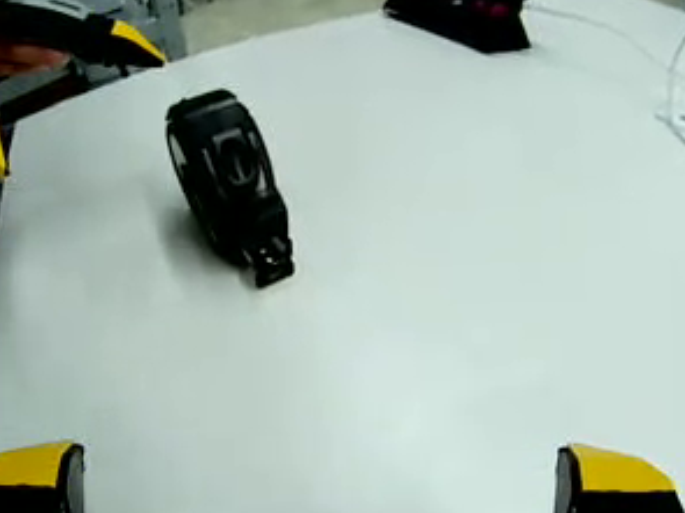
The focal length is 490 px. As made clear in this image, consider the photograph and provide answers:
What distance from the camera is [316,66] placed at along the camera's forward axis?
0.48 metres

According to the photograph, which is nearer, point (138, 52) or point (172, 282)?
point (172, 282)

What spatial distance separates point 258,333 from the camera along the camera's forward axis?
0.790 feet

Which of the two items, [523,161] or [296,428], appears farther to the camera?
[523,161]

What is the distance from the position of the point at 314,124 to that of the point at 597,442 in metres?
0.31

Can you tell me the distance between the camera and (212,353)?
0.763 ft

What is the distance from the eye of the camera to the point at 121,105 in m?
0.47

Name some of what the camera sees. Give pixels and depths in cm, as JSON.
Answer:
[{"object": "tape measure", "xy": [233, 177], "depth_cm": 25.0}]

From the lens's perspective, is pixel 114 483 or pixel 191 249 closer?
pixel 114 483

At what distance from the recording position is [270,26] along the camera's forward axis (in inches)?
99.18

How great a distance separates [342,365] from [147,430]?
0.10 meters

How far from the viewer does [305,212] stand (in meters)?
0.31

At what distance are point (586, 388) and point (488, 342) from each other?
0.05m

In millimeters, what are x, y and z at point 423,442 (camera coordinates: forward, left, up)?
(196, -34, -79)

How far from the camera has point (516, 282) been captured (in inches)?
10.15

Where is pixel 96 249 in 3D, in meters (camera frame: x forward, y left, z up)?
(0.288, 0.158, 0.002)

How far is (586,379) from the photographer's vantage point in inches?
8.29

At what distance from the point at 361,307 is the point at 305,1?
3113 millimetres
